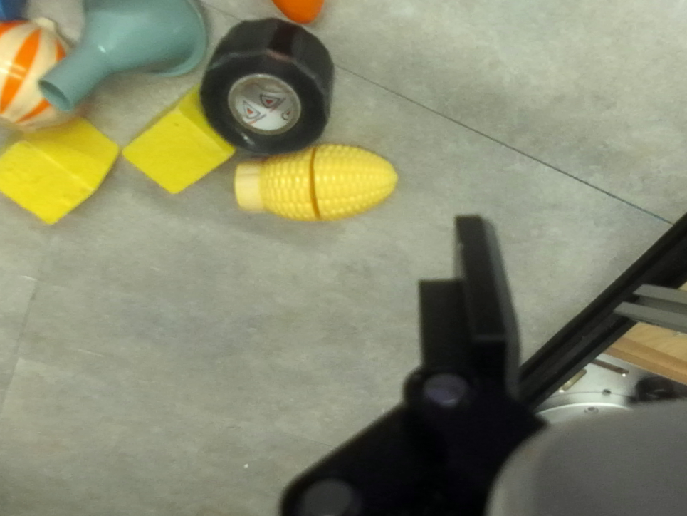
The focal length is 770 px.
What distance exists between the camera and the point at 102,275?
0.477 metres

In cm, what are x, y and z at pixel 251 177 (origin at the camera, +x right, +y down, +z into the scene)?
(-4.3, -3.9, 37.6)

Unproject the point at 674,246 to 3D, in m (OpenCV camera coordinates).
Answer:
(0.179, -0.006, 0.399)

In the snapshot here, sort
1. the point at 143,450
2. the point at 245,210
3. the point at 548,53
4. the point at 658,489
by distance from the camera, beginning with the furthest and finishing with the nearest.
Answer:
1. the point at 143,450
2. the point at 245,210
3. the point at 548,53
4. the point at 658,489

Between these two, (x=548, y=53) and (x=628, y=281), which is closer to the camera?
(x=548, y=53)

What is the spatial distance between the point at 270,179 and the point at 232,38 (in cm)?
6.9

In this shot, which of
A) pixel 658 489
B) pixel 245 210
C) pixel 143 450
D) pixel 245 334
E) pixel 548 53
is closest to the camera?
pixel 658 489

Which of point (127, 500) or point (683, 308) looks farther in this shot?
point (127, 500)

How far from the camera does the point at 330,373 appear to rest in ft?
1.731

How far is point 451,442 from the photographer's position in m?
0.098

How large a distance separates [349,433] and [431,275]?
0.184 metres

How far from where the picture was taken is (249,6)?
33.8 cm

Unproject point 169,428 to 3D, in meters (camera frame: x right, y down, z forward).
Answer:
(-0.128, 0.126, 0.595)

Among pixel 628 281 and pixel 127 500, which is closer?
pixel 628 281

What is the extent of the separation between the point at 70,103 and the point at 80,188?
0.077 metres

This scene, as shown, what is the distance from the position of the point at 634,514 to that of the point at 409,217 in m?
0.351

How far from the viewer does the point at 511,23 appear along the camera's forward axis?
0.328 m

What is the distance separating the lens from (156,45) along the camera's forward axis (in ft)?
1.100

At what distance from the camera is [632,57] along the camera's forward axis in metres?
0.333

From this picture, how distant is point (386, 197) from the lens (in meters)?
0.378

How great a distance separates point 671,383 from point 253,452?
31.5 cm

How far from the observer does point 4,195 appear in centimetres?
39.7

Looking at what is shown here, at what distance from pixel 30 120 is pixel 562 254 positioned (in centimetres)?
27.5
